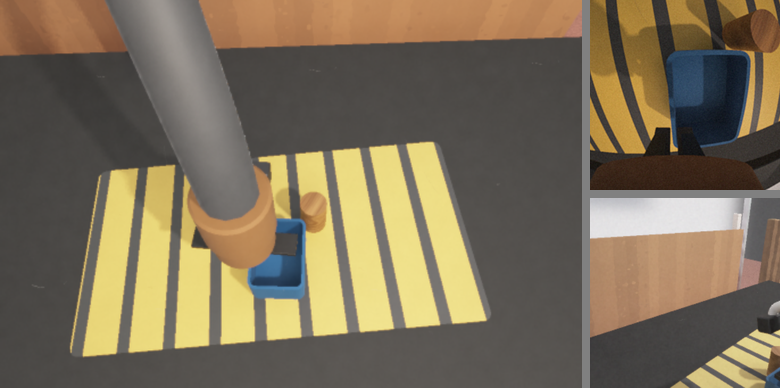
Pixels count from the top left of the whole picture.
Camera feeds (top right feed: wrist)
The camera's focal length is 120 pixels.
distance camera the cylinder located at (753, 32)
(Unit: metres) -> approximately 0.065 metres
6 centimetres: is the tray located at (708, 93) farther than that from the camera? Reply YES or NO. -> YES
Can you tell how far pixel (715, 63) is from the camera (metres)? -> approximately 0.122 metres
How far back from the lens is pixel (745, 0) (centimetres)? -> approximately 9.9 centimetres
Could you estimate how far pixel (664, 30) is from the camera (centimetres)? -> approximately 10.8 centimetres
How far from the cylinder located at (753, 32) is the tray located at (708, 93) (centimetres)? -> approximately 8.3 centimetres
